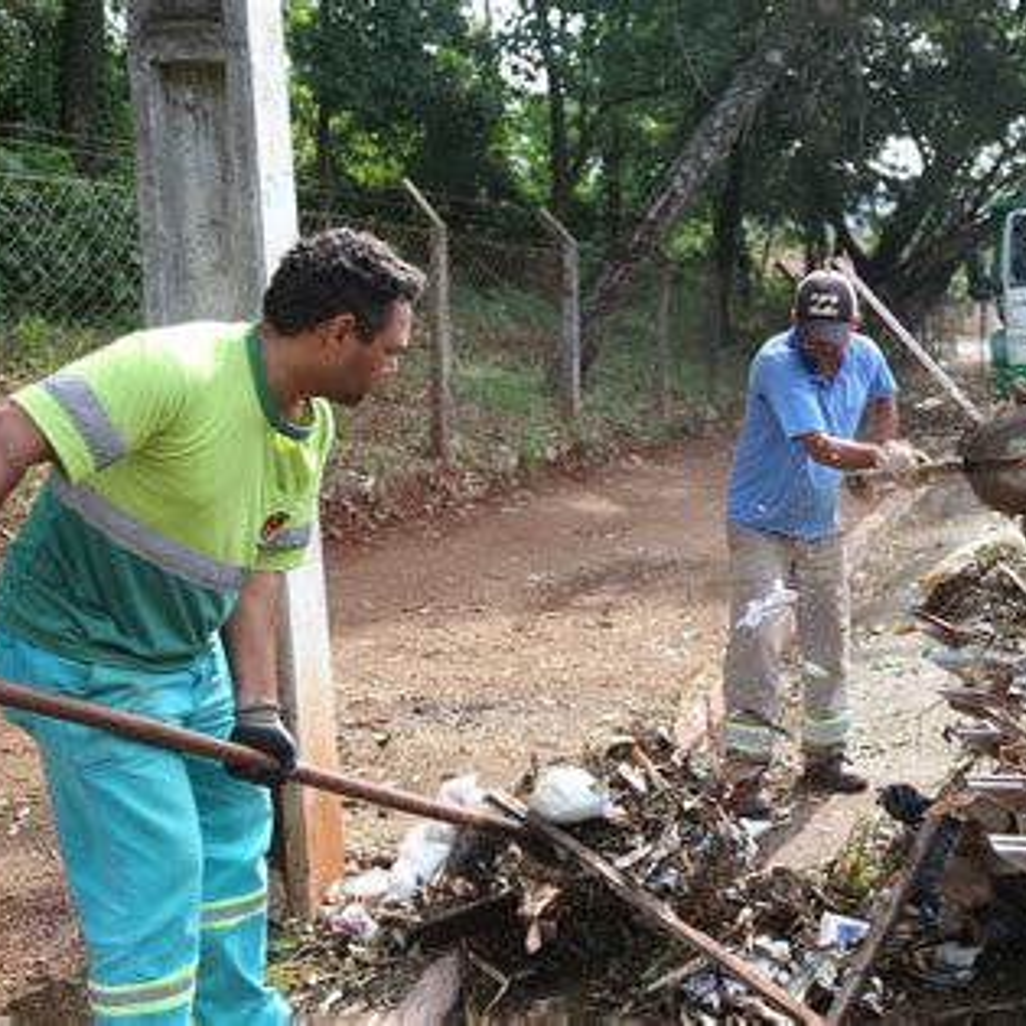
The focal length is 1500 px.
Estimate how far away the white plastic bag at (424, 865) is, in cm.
376.8
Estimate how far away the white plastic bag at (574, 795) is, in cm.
340.0
